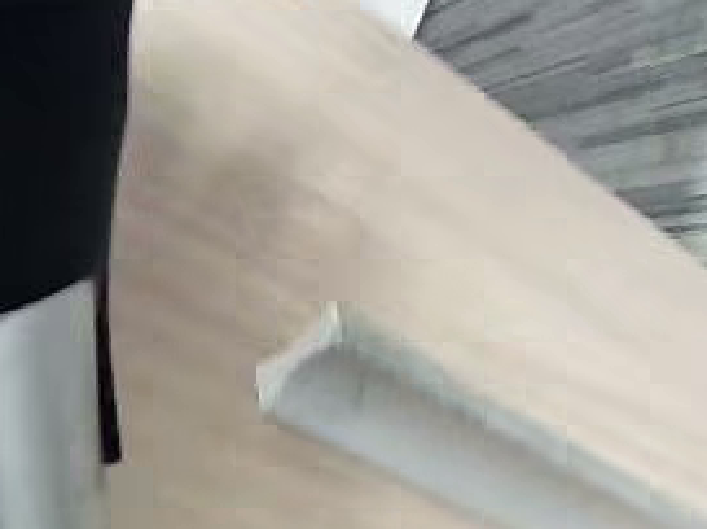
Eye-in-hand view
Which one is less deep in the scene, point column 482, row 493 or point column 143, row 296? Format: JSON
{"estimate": "point column 143, row 296"}
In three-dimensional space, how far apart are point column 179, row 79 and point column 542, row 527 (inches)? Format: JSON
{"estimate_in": 3.8}
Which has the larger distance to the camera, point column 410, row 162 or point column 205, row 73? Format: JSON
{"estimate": "point column 410, row 162"}
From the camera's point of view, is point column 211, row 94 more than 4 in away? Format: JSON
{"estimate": true}
